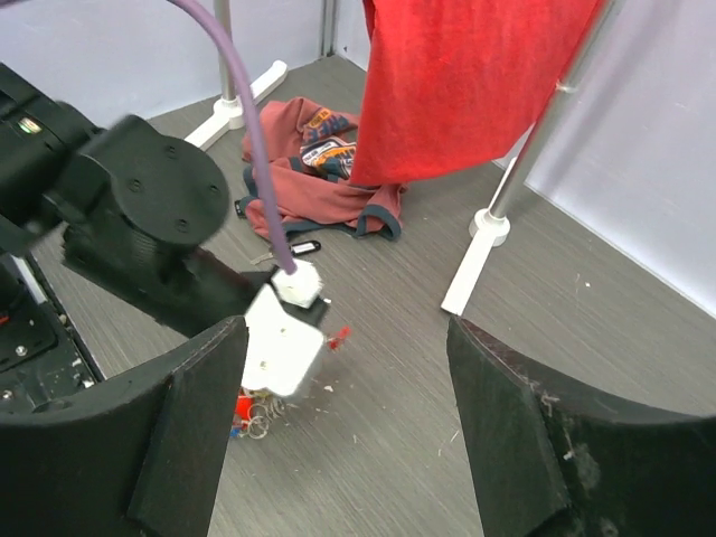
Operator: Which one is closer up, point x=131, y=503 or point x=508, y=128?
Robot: point x=131, y=503
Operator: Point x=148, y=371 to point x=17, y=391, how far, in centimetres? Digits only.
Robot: 50.5
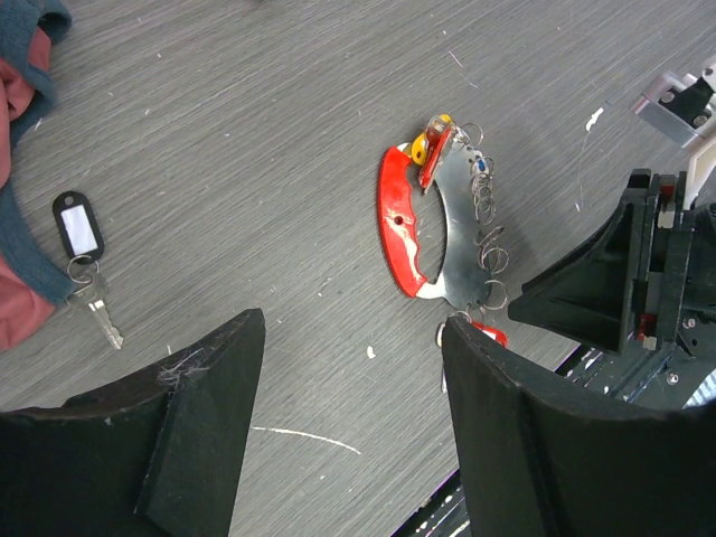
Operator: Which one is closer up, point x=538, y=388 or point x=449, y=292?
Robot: point x=538, y=388
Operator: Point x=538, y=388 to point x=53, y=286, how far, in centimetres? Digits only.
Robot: 26.1
